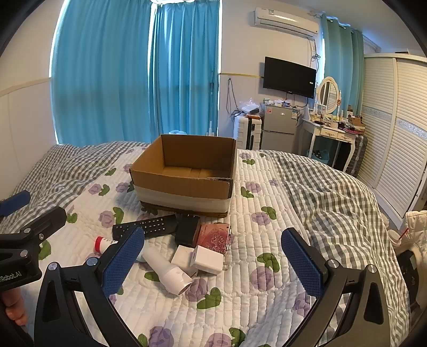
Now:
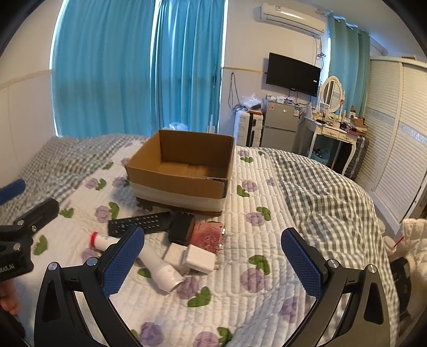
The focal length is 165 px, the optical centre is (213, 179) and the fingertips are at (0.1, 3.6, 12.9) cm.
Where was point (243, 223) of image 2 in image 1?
[249, 223]
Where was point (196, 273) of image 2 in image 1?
[205, 274]
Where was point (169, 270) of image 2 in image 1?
[177, 272]
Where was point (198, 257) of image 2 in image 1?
[206, 258]
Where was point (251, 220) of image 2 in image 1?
[257, 220]
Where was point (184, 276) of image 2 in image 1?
[192, 277]
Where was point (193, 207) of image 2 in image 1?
[198, 209]
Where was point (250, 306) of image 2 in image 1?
[261, 305]
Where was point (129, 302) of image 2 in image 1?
[136, 306]
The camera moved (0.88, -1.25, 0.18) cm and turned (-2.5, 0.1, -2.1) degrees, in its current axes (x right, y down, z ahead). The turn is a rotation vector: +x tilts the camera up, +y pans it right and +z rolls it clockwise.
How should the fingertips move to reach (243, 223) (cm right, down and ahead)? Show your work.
Match in image 1: (249, 223)
Lens distortion: small
With the camera's turn undone = (249, 223) rotated by (2.5, -0.1, 2.1) degrees = (247, 217)
Parallax in y = 217 - 223 = -6 px, too small to triangulate
Depth ~ 34.6 cm
Right of the camera ~ 6.6 cm
Down from the camera ~ 9.5 cm
Offset = (right, down, depth) - fingertips = (6.6, 9.5, 34.6) - (0.1, 3.6, 12.9) = (6.5, 5.9, 21.7) cm
Between the fingers? no
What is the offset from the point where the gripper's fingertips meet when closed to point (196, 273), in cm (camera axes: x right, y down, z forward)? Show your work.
Match in image 1: (205, 274)
Lens distortion: too large to triangulate
Depth ~ 26.2 cm
Right of the camera ~ -3.1 cm
Down from the camera ~ 16.9 cm
Offset = (right, down, depth) - fingertips = (-3.1, 16.9, 26.2) - (0.1, 3.6, 12.9) = (-3.2, 13.3, 13.3) cm
Between the fingers? no
